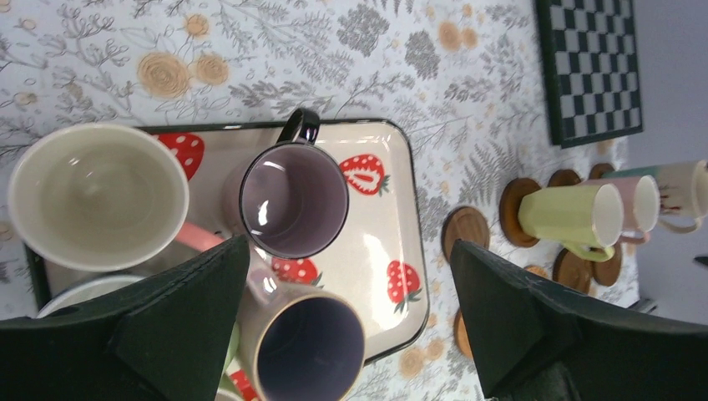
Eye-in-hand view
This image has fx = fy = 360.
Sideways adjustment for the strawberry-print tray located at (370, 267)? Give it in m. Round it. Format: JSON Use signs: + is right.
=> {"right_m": 0.02}
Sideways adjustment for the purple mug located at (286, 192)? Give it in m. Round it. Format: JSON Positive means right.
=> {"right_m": -0.07}
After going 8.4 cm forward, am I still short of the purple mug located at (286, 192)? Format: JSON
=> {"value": true}
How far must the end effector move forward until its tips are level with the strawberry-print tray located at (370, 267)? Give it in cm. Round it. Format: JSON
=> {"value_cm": 13}
